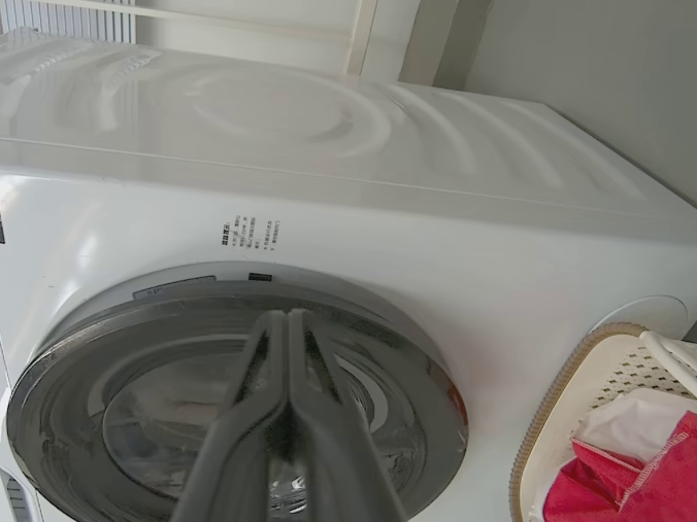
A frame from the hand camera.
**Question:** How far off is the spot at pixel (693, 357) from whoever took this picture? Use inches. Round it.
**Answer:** 16 inches

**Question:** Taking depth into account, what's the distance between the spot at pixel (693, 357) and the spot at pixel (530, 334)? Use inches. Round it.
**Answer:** 5 inches

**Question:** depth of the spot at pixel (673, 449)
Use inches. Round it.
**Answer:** 17 inches

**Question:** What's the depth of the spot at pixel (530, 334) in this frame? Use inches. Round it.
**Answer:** 19 inches

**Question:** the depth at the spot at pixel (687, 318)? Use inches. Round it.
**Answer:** 20 inches

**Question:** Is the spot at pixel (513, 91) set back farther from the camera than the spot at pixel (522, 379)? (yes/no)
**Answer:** yes

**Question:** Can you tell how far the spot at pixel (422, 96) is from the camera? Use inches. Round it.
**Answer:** 26 inches

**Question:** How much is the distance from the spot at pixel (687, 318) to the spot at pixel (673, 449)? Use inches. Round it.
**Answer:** 5 inches

